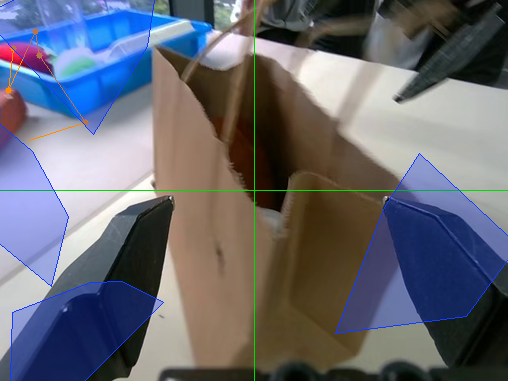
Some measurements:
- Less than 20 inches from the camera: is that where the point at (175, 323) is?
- Yes
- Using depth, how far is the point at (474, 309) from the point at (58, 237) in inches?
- ~11.7 inches
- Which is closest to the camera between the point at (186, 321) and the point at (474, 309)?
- The point at (474, 309)
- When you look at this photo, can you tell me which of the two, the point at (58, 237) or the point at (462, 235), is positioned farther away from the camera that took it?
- The point at (58, 237)
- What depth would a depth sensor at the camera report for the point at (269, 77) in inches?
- ~9.6 inches
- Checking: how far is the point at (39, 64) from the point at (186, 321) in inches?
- ~18.1 inches
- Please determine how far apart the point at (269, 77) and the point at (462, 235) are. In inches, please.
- ~8.0 inches
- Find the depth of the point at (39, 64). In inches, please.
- ~18.1 inches
